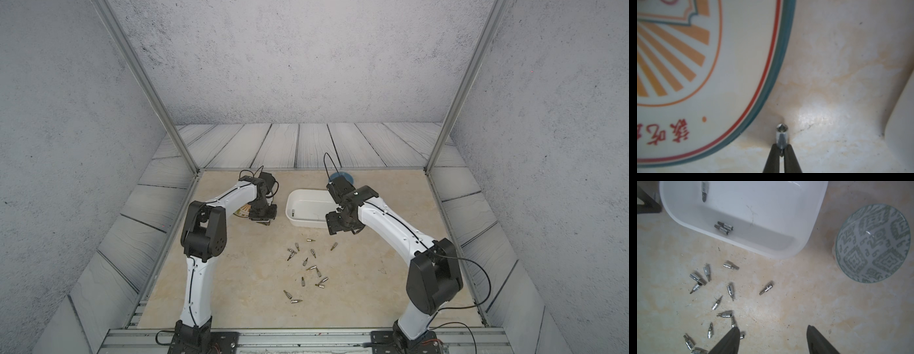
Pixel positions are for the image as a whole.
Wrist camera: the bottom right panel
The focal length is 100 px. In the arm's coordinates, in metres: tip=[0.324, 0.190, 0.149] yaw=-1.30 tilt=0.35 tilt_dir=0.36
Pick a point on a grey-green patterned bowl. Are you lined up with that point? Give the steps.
Grey-green patterned bowl: at (873, 243)
Where the gripper would land: (776, 288)
Gap right in the picture: about 0.195 m
Gap up in the picture: about 0.093 m
Picture right, in the arm's axes = (cos(yaw), sin(yaw)) = (cos(-1.30), sin(-1.30)) = (0.267, -0.964)
Picture up, in the arm's axes = (-sin(yaw), cos(yaw)) = (0.964, 0.267)
Move = gap right * picture right + gap up * picture up = 0.195 * (0.267, -0.964) + 0.093 * (0.964, 0.267) = (0.142, -0.163) m
New position = tip + move = (0.324, 0.190) + (0.142, -0.163) = (0.466, 0.027) m
Length of the move = sqrt(0.142^2 + (-0.163)^2) = 0.216 m
Lined up (within 0.02 m)? 0.216 >= 0.02, so no
